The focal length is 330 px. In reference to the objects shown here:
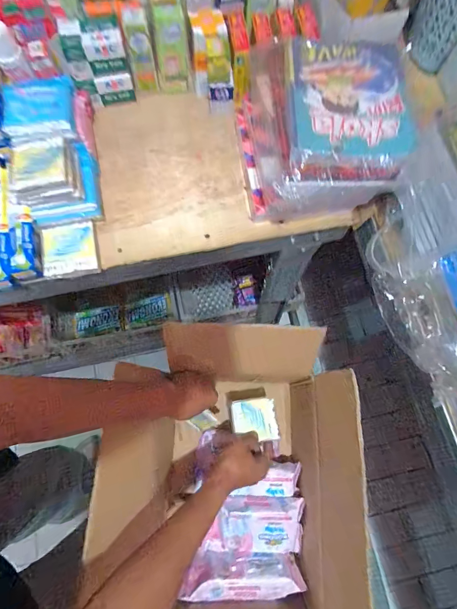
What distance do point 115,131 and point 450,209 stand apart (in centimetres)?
53.2

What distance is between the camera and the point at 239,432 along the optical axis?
60.2 centimetres

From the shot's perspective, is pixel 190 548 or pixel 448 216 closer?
pixel 190 548

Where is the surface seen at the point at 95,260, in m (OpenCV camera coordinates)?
(-0.194, -0.064, 0.487)

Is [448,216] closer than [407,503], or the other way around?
[448,216]

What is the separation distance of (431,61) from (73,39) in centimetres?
62.2

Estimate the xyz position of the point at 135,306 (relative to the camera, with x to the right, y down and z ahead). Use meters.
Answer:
(-0.315, 0.008, 1.133)

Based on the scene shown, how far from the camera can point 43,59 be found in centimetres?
50.4

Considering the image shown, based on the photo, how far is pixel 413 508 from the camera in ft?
3.632

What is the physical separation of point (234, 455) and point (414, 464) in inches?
35.84

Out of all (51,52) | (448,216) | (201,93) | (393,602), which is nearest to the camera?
(448,216)

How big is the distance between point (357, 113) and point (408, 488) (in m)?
1.185

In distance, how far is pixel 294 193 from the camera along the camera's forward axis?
441 millimetres

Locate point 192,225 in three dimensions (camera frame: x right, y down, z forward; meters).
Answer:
(-0.057, -0.126, 0.528)

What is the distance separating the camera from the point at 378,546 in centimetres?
109.1

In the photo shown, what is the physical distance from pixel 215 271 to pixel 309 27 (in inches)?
28.45

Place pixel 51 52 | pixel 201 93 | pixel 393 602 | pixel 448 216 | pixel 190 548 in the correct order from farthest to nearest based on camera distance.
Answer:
pixel 393 602 → pixel 201 93 → pixel 51 52 → pixel 448 216 → pixel 190 548

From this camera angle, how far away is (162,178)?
54.5 centimetres

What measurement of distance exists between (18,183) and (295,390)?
2.119ft

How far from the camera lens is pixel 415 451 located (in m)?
1.129

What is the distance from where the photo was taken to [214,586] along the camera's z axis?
0.554 metres

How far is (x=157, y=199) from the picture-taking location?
53.7cm
